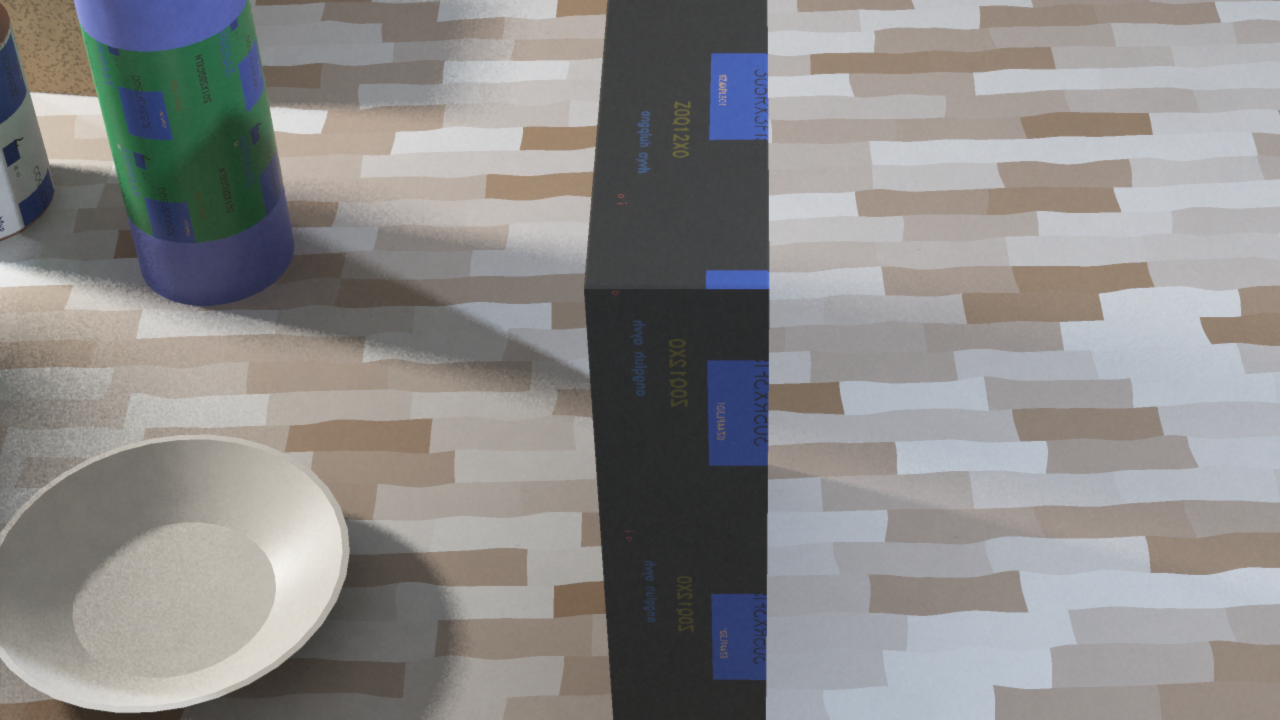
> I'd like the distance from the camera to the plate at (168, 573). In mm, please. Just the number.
961
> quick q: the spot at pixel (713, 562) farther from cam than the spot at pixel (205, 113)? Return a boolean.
False
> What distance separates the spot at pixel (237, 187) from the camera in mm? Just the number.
1049
